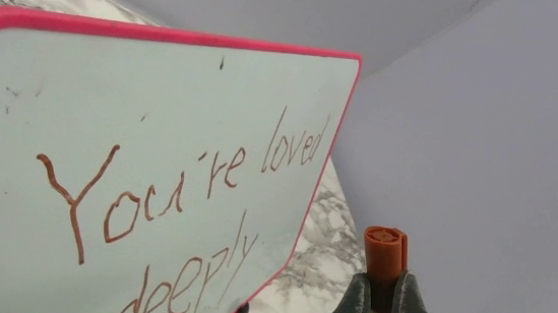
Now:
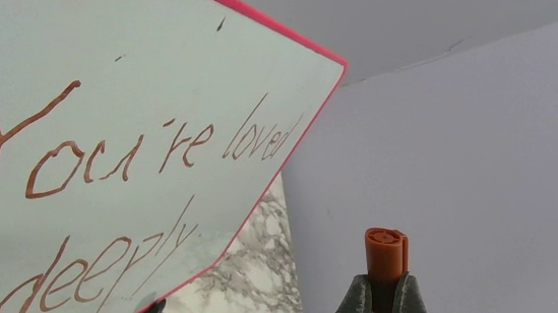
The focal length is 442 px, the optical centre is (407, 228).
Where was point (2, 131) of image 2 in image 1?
[73, 197]
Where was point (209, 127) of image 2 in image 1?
[241, 150]
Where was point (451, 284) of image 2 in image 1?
[515, 243]
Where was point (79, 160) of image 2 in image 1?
[137, 204]
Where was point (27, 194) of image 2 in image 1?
[106, 240]
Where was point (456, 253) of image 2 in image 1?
[515, 212]
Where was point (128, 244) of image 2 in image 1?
[200, 262]
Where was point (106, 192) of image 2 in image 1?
[167, 224]
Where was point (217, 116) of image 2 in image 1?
[244, 139]
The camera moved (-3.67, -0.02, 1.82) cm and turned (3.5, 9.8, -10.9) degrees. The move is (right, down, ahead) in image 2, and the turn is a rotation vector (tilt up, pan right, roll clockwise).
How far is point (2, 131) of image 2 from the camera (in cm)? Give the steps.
Match in image 1: (73, 197)
Lens distortion: too large to triangulate
Depth by eye ≈ 15.0 cm
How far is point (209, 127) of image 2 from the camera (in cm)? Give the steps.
Match in image 1: (241, 150)
Lens distortion: small
Corrected for the turn = (241, 150) rotated by (-3.5, -9.8, 10.9) degrees = (168, 133)
Shift in x = 168 − 209 = -41 px
Pixels from centre = 168 − 407 = -239 px
Depth = (focal length × move right − pixels from centre × move ahead) ÷ shift = (442 × (-3.67) − (-239) × 1.82) ÷ (-41) = (-1622.14 − (-434.98)) ÷ (-41) = -1187.16 ÷ (-41) = 29.0 cm
